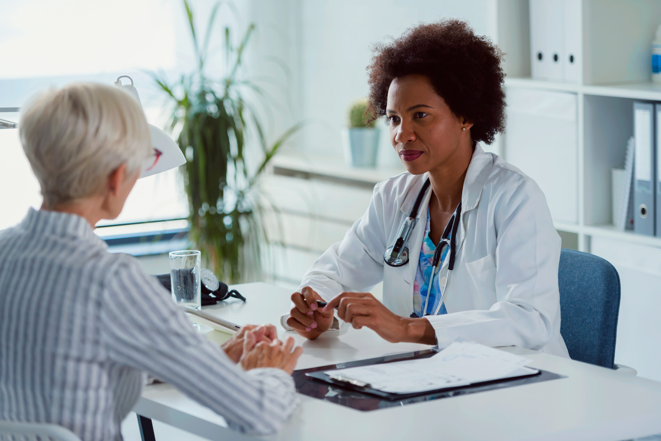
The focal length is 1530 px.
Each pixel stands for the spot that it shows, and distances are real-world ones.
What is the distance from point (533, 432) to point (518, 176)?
155 cm

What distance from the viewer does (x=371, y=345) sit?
338cm

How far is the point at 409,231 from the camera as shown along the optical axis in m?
4.20

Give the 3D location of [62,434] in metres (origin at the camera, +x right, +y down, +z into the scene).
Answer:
(-0.38, 0.30, 2.15)

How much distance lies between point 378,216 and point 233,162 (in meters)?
3.23

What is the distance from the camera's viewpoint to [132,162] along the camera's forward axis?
2.31 meters

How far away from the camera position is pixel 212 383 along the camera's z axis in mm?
2183

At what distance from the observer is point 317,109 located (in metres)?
9.06

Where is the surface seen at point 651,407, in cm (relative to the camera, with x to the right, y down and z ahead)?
(55, 32, 263)

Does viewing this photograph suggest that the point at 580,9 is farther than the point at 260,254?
No

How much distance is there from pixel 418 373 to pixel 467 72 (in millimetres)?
1435

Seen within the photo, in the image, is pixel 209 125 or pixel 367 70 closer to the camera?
pixel 367 70

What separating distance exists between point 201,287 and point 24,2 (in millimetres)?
3710

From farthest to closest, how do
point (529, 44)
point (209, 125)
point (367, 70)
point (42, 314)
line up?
point (209, 125) > point (529, 44) > point (367, 70) > point (42, 314)

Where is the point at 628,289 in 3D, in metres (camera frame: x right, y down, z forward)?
(1.03, 0.24, 5.26)

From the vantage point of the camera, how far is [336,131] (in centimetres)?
886

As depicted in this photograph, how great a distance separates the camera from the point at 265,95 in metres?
9.11

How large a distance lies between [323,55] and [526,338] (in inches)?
221

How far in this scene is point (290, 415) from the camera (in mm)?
2536

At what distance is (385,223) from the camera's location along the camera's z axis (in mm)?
4401

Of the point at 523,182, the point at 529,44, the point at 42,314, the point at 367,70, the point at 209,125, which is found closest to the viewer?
the point at 42,314

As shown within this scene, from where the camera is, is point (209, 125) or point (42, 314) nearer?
point (42, 314)

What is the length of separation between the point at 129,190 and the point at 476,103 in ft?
6.40
